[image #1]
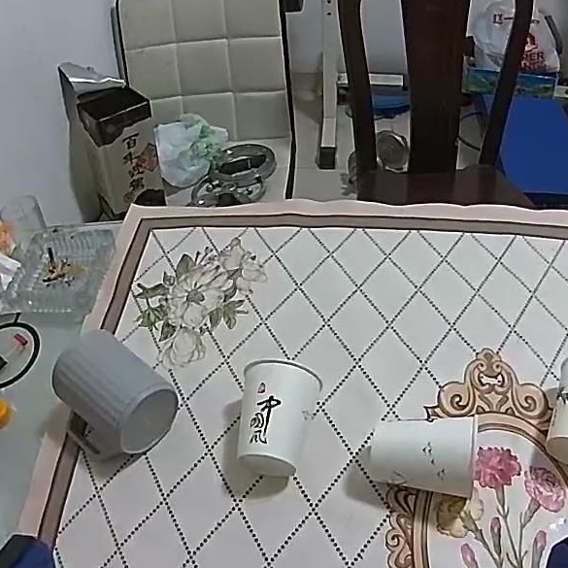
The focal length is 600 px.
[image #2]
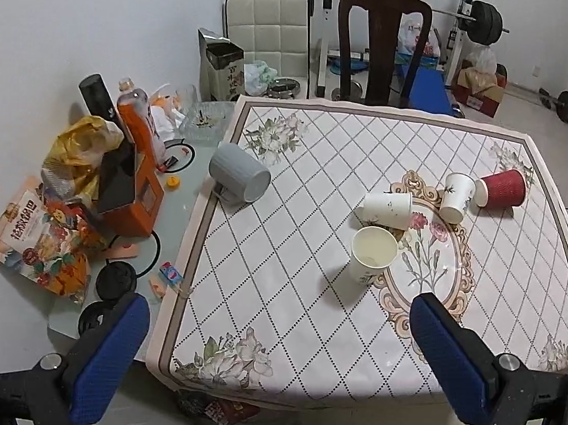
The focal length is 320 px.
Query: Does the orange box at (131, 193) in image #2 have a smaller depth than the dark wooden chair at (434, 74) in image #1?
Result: yes
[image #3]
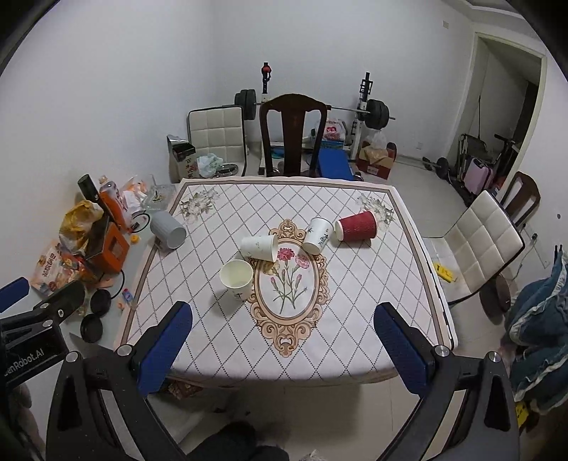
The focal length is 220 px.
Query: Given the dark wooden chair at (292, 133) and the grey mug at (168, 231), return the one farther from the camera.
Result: the dark wooden chair
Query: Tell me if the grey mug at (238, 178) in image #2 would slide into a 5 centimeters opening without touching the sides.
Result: no
